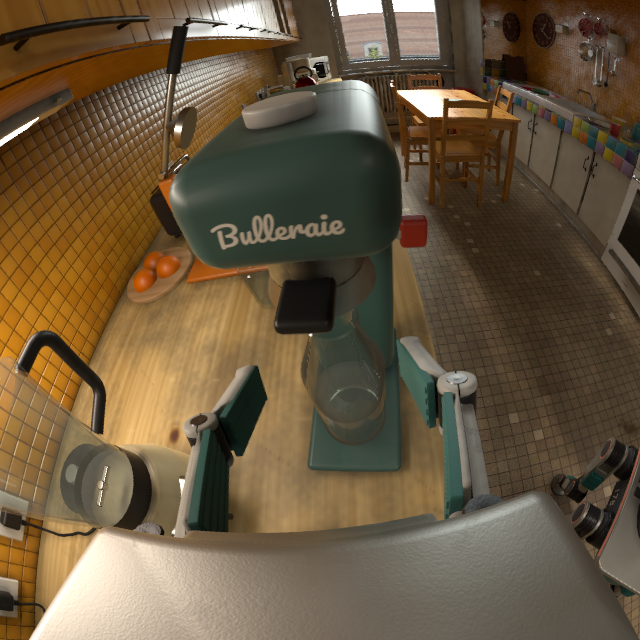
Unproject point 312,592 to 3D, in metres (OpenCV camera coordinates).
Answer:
(-0.001, 0.040, 0.034)

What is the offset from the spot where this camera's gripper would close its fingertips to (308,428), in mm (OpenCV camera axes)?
(-21, 116, 245)

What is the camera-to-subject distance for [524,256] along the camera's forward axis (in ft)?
5.732

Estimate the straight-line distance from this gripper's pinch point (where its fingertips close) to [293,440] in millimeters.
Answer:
274

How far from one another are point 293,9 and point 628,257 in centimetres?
401.2

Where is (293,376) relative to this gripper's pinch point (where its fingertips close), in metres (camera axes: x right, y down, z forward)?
(-0.046, 0.052, 0.303)

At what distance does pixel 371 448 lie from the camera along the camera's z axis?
1.195 ft

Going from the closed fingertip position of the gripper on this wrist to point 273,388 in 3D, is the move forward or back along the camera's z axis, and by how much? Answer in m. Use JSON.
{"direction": "forward", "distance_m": 0.296}

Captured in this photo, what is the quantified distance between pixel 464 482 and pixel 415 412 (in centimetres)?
35.4

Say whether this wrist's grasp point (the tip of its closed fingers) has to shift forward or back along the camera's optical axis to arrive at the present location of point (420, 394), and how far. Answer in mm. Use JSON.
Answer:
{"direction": "back", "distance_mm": 36}

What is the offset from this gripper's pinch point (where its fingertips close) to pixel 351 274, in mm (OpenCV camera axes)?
(12, -60, 3)

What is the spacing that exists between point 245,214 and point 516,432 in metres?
1.441

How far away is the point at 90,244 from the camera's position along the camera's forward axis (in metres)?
0.602

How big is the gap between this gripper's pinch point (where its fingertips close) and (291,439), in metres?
0.275

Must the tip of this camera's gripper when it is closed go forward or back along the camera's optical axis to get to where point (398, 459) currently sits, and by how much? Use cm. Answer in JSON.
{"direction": "forward", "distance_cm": 18.0}

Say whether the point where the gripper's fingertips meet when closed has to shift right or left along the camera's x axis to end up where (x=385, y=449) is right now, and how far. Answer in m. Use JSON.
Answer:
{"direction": "right", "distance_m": 0.076}

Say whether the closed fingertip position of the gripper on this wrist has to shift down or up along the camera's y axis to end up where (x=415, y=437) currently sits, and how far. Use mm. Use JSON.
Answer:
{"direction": "down", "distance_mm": 120}

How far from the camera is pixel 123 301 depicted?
69.5 cm

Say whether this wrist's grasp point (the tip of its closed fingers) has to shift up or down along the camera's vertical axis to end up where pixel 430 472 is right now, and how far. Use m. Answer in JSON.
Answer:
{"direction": "down", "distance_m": 0.157}

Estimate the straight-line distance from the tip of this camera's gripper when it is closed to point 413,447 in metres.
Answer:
0.265
